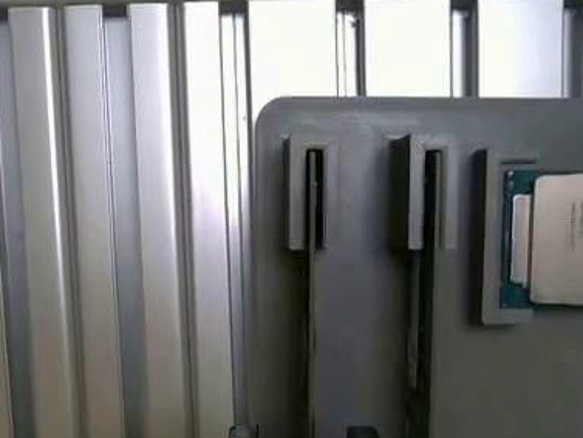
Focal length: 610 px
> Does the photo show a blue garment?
No.
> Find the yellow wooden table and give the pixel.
Not visible.
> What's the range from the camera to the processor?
0.201 m.
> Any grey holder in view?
Yes.
